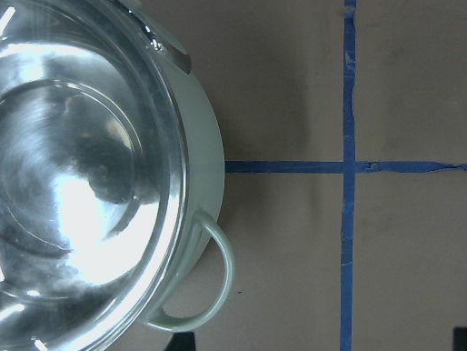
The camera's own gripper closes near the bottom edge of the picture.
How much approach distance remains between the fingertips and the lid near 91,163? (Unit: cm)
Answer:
15.8 cm
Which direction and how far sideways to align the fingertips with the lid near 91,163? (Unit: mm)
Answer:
Left by 160 mm
